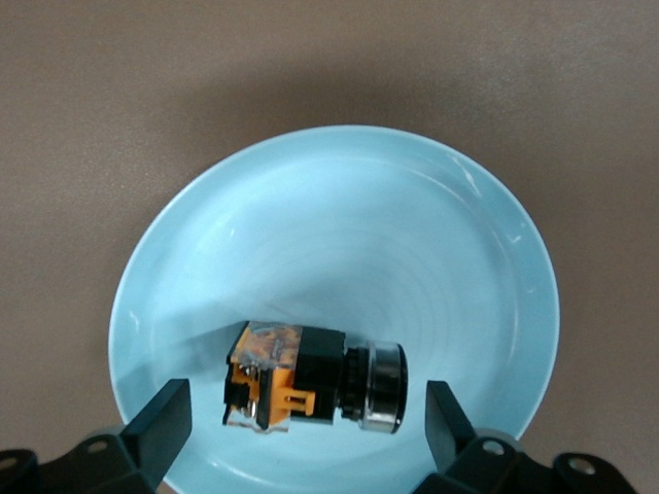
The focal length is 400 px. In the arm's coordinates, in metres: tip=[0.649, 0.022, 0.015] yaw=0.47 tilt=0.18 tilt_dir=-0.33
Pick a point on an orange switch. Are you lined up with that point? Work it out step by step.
Orange switch: pixel (310, 376)
Going straight down, the gripper lands at: (307, 402)
Offset right in the picture ≈ 0.000 m
Offset up in the picture ≈ 0.022 m
Picture right, in the arm's axes = (cos(yaw), sin(yaw)) = (cos(0.47), sin(0.47)) = (0.892, 0.453)
Picture up, in the arm's axes = (-sin(yaw), cos(yaw)) = (-0.453, 0.892)
Move = offset right · picture right + offset up · picture up = 0.000 · (0.892, 0.453) + 0.022 · (-0.453, 0.892) = (-0.010, 0.020) m
New position = tip + move = (0.649, 0.022) + (-0.010, 0.020) = (0.639, 0.042) m
Distance to move = √((-0.010)² + 0.020²) = 0.022 m
Lined up (within 0.02 m)? 0.022 ≥ 0.02, so no
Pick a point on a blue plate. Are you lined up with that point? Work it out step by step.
Blue plate: pixel (412, 237)
Going straight down, the gripper lands at: (307, 402)
Offset right in the picture ≈ 0.047 m
Offset up in the picture ≈ 0.066 m
Picture right, in the arm's axes = (cos(yaw), sin(yaw)) = (cos(0.47), sin(0.47)) = (0.892, 0.453)
Picture up, in the arm's axes = (-sin(yaw), cos(yaw)) = (-0.453, 0.892)
Move = offset right · picture right + offset up · picture up = 0.047 · (0.892, 0.453) + 0.066 · (-0.453, 0.892) = (0.012, 0.080) m
New position = tip + move = (0.649, 0.022) + (0.012, 0.080) = (0.661, 0.102) m
Distance to move = √(0.012² + 0.080²) = 0.081 m
Lined up (within 0.02 m)? 0.081 ≥ 0.02, so no
